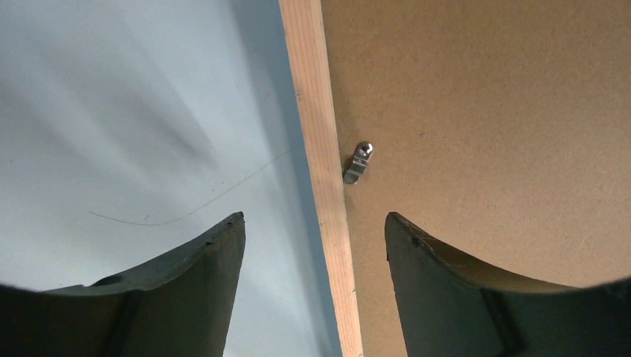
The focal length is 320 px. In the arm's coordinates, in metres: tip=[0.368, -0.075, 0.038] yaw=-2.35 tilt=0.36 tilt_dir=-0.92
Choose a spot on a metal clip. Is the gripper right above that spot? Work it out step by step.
Metal clip: at (358, 166)
Where the gripper would land: (313, 209)
Offset right in the image ≈ 0.023 m
Offset up in the image ≈ 0.018 m
Image right, in the arm's axes = (cos(yaw), sin(yaw)) = (cos(-2.35), sin(-2.35)) = (-0.703, -0.711)
Image up, in the arm's axes = (-sin(yaw), cos(yaw)) = (0.711, -0.703)
Move = offset right × image right + offset up × image up = 0.023 × (-0.703, -0.711) + 0.018 × (0.711, -0.703) = (-0.003, -0.029) m
Target = tip + move = (0.368, -0.075) + (-0.003, -0.029) = (0.365, -0.104) m
Distance to move = √((-0.003)² + (-0.029)²) = 0.029 m
Lined up (within 0.02 m)? 0.029 ≥ 0.02, so no
